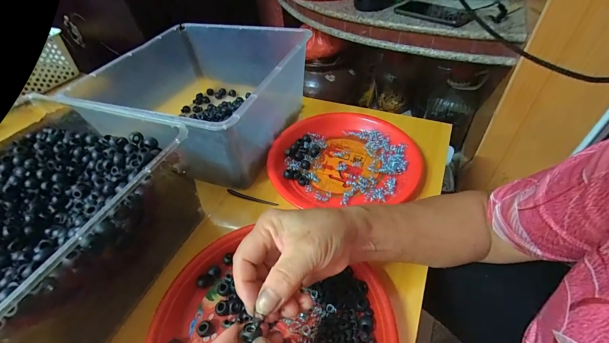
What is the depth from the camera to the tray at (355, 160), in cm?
45.0
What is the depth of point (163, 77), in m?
0.421
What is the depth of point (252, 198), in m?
0.413
